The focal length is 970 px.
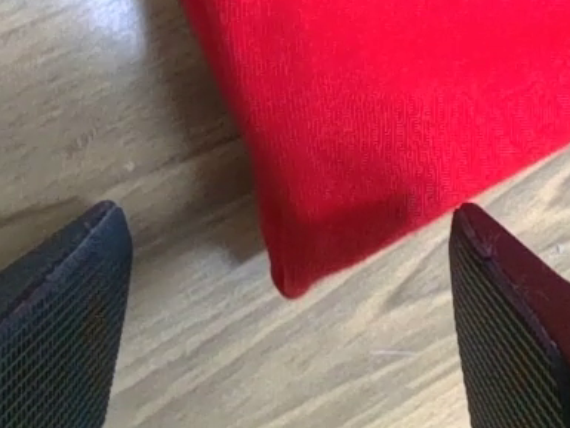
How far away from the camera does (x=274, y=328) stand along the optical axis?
0.18m

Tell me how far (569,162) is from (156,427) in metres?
0.10

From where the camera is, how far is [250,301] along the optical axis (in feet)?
0.58

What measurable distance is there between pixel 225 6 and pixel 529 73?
0.07 meters

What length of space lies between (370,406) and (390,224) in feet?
0.15

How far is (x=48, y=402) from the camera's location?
0.11m

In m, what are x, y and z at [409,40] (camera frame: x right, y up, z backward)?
(0.022, 0.030, -0.164)

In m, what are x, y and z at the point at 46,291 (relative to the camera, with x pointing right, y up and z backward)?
(-0.026, -0.008, -0.108)

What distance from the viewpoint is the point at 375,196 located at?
0.17m

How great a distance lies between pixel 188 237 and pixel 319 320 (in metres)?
0.04

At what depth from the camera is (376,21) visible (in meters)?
0.16

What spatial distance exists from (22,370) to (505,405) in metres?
0.05

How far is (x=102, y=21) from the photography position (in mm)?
144

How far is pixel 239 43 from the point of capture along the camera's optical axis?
5.89 inches

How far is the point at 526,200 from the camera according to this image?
20.3 centimetres

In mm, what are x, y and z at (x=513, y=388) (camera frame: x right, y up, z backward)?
(24, -18, -101)

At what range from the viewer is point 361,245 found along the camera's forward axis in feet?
0.57
